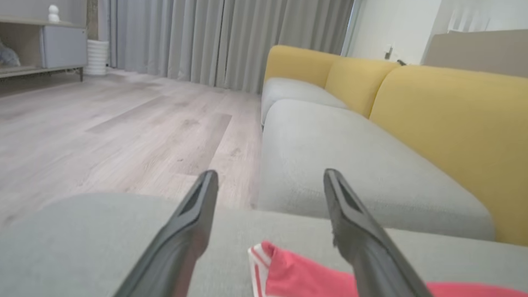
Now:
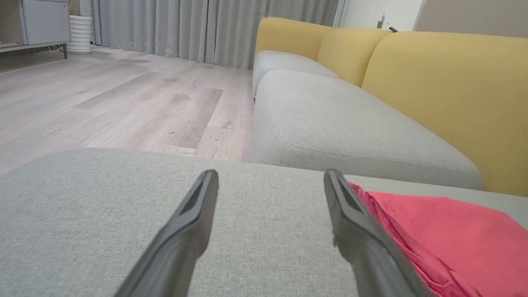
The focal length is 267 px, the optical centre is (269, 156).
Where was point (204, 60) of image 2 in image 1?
[214, 84]
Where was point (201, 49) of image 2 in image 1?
[212, 74]
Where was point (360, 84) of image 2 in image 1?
[368, 116]
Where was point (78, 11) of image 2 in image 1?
[96, 36]
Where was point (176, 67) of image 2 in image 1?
[187, 91]
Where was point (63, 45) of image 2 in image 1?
[80, 68]
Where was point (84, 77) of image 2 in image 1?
[98, 100]
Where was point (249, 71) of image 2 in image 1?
[258, 96]
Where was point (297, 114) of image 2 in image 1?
[305, 153]
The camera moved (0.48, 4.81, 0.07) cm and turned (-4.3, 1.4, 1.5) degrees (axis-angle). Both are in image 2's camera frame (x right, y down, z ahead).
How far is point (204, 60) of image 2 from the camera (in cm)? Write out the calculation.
In image 1: (214, 84)
Lens distortion: small
Without the rotation = (214, 84) rotated by (4.3, -1.4, -1.5) degrees = (204, 63)
Parallax in y = 63 - 60 = 3 px, too small to triangulate
Depth by eye: about 343.9 cm
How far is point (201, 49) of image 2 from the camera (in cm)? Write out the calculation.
In image 1: (212, 74)
Lens distortion: small
Without the rotation = (212, 74) rotated by (4.3, -1.4, -1.5) degrees = (201, 53)
Parallax in y = 53 - 49 = 4 px, too small to triangulate
Depth by eye: about 337.5 cm
